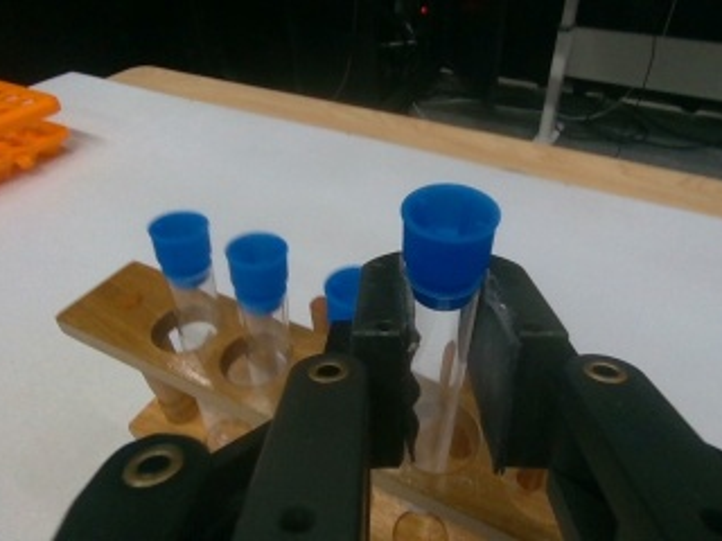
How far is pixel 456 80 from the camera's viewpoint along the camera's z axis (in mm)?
2122

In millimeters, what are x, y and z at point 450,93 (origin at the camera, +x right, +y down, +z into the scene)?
(378, -745, 2037)

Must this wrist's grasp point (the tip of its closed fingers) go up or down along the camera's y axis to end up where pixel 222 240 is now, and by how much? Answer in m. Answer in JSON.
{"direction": "up", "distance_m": 0.030}

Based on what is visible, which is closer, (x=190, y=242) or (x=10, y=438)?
(x=190, y=242)

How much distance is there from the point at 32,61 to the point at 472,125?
1.34 meters

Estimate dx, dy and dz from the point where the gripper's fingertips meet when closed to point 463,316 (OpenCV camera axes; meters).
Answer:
(0.003, 0.000, -0.027)

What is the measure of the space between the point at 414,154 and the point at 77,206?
0.27 m

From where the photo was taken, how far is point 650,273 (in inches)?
11.48

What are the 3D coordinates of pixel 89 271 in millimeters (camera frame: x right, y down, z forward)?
(-175, 1, 326)

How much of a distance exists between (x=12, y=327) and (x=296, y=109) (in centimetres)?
35.6

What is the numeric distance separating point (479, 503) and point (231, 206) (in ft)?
1.01

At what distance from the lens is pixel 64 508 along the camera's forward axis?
209mm

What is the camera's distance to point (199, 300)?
152 mm

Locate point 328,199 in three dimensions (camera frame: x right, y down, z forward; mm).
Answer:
(-24, -54, 374)

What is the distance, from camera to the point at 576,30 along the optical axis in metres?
1.45

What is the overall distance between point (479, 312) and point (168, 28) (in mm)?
1697

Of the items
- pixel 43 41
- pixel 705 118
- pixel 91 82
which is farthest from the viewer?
pixel 705 118

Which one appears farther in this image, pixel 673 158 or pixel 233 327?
pixel 673 158

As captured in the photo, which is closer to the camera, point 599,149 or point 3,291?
point 3,291

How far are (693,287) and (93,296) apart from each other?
31.2 centimetres

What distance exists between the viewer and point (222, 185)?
0.40 meters

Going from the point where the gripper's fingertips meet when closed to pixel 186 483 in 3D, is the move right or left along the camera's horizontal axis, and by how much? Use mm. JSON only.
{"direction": "left", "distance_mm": 35}

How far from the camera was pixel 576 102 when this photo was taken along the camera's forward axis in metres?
1.91

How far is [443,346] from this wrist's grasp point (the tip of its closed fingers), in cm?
2.6

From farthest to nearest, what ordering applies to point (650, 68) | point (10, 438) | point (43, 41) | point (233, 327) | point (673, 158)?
1. point (673, 158)
2. point (650, 68)
3. point (43, 41)
4. point (10, 438)
5. point (233, 327)

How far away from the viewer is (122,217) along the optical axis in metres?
0.37

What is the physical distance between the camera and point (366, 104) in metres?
1.67
